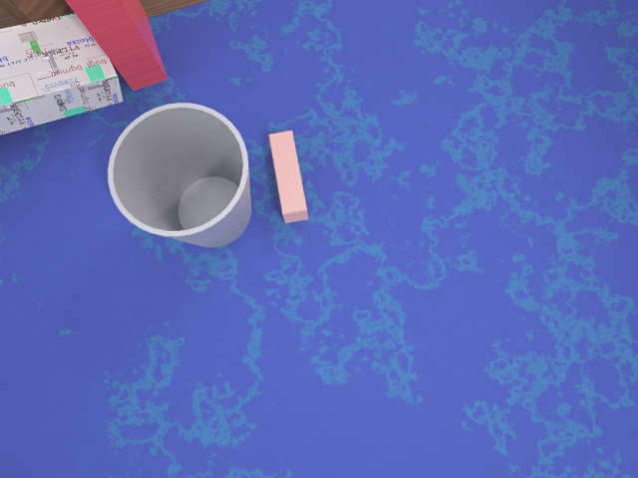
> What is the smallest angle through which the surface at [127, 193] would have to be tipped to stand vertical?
8°.
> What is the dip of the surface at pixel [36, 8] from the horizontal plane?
90°.
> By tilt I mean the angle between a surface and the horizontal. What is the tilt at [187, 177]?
82°.
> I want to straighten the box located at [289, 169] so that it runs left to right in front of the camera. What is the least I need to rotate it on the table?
80°.
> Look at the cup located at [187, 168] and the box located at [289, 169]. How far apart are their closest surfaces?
0.020 metres.
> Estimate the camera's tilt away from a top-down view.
12°.
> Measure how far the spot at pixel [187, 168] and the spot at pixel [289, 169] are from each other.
0.074 metres.
